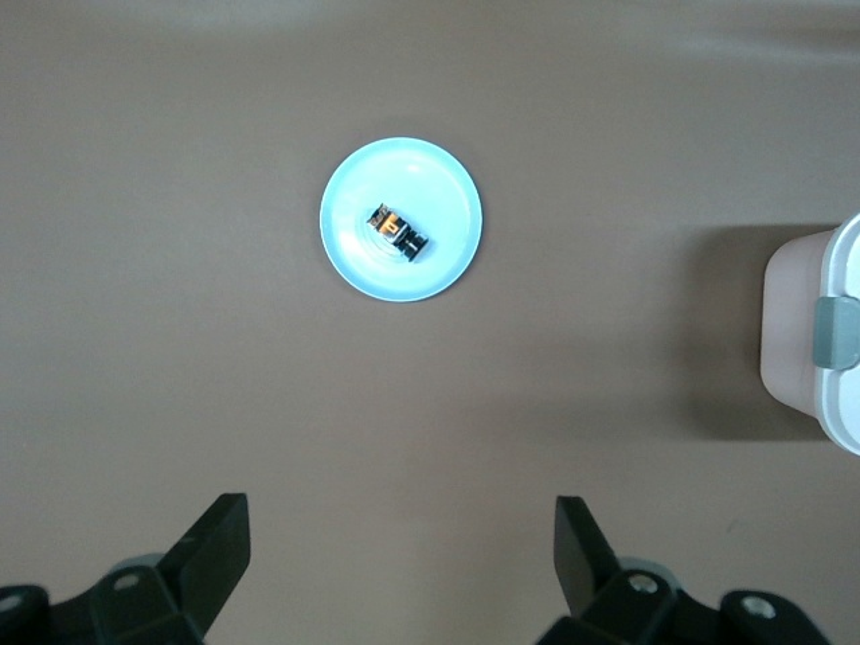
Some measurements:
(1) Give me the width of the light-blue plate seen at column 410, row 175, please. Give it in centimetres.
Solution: 18.7
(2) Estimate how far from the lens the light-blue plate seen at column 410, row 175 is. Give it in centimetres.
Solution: 60.7
